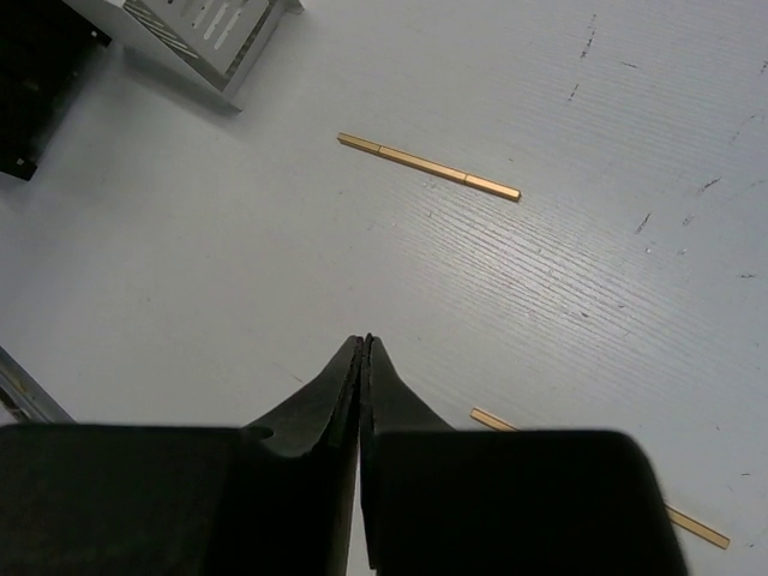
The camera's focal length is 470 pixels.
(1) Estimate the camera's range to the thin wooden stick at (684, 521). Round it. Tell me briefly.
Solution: Around 27 centimetres.
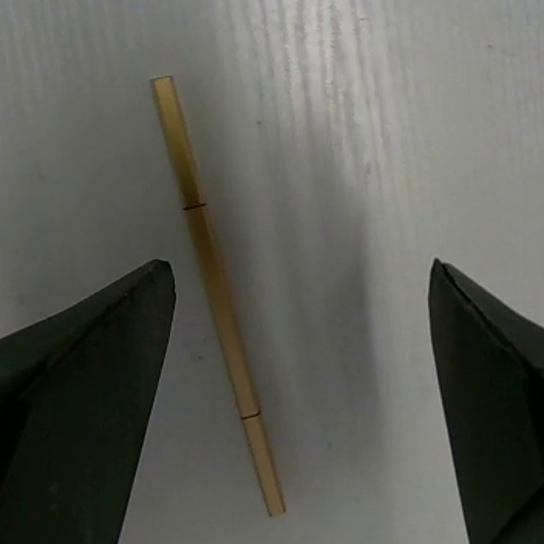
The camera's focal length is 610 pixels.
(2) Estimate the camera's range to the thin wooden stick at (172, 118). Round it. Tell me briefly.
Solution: Around 19 centimetres.
